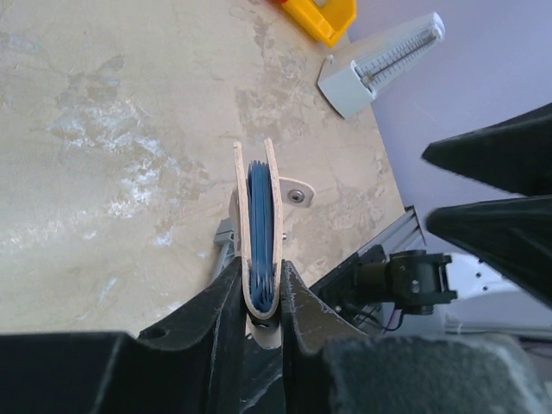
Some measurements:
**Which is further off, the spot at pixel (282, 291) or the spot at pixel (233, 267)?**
The spot at pixel (233, 267).

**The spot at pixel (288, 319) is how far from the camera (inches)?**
About 3.2 inches.

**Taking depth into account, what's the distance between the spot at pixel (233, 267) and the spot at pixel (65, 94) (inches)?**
About 11.1 inches.

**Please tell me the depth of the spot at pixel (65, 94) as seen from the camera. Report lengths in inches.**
About 12.0 inches.

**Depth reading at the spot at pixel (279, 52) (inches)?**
About 21.4 inches.

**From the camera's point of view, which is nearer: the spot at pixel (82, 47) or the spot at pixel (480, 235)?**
The spot at pixel (480, 235).

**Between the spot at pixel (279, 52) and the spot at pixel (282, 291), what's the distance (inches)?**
About 20.5 inches.

